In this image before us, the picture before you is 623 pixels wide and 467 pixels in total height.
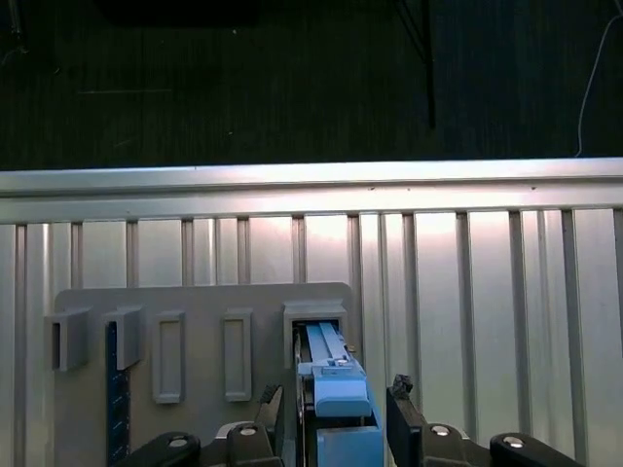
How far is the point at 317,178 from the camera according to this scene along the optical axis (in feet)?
0.909

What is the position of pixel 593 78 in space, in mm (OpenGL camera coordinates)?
(851, 483, -1147)

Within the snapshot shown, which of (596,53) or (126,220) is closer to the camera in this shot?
(126,220)

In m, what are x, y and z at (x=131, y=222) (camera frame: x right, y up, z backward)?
(-0.128, 0.012, -0.275)

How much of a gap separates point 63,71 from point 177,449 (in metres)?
1.302

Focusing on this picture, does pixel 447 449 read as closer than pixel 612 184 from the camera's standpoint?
Yes

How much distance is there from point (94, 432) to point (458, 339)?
260mm

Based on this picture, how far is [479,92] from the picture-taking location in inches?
44.28

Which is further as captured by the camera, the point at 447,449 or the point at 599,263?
the point at 599,263

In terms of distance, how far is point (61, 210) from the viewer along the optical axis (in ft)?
0.891

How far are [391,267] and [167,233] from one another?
0.161m

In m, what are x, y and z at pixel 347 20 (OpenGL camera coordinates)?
(0.107, 0.634, -1.113)

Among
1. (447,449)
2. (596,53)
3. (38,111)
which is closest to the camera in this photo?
(447,449)

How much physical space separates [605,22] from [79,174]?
4.971ft

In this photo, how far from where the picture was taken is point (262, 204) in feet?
0.907

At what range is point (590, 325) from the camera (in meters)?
0.279

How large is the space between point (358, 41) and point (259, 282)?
1.049 m

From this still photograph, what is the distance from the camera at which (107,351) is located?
0.769 ft

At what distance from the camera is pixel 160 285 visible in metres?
0.270

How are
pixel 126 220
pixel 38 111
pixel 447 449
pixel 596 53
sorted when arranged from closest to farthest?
pixel 447 449 → pixel 126 220 → pixel 38 111 → pixel 596 53

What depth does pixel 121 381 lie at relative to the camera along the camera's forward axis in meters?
0.248

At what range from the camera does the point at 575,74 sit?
45.09 inches

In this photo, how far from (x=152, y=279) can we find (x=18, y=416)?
131mm
